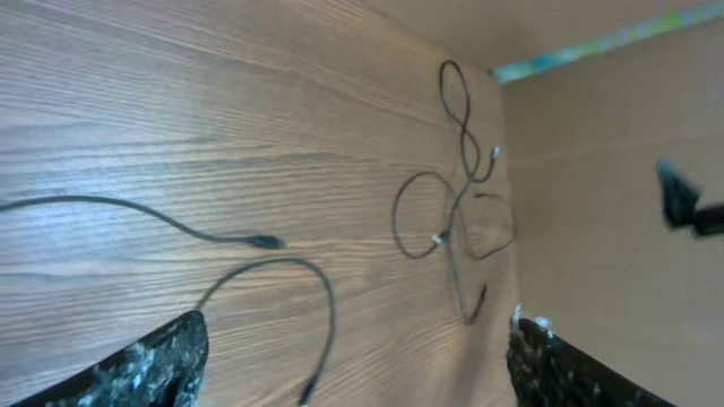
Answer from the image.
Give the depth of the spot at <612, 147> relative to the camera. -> Approx. 78.3 centimeters
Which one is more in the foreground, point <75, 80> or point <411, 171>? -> Point <75, 80>
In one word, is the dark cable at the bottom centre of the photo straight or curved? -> Curved
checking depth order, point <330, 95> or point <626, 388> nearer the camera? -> Point <626, 388>
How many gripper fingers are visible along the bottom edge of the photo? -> Two gripper fingers
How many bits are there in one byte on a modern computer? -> Eight bits
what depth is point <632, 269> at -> Approx. 75.8 centimeters
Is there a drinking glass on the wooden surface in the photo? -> No, there is no drinking glass on the wooden surface.
